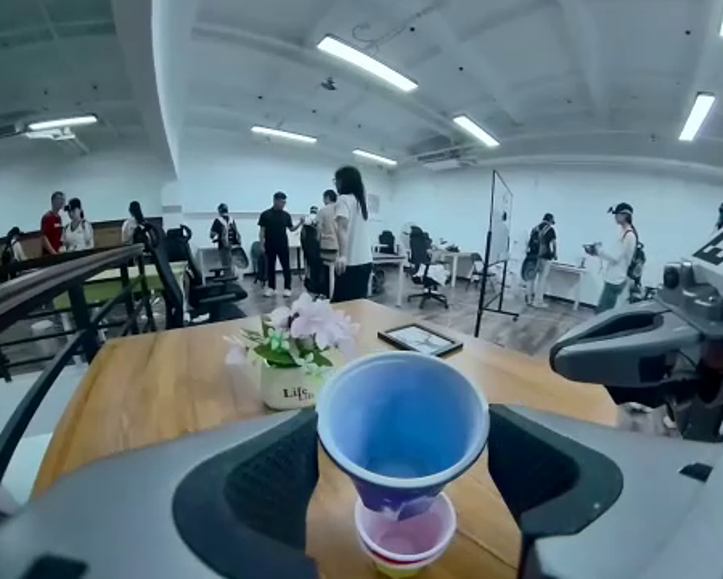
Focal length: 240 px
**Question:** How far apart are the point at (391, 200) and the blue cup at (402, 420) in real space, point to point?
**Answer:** About 7.27m.

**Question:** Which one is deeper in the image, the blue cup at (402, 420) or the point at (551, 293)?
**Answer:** The point at (551, 293).

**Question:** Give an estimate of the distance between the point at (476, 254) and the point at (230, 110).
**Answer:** About 5.71m.

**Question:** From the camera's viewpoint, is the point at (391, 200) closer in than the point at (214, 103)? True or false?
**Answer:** False.

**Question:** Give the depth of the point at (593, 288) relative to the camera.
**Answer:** About 3.38m.

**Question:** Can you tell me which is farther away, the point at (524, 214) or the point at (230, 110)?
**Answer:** The point at (524, 214).

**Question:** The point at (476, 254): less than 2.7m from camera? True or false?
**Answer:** False.

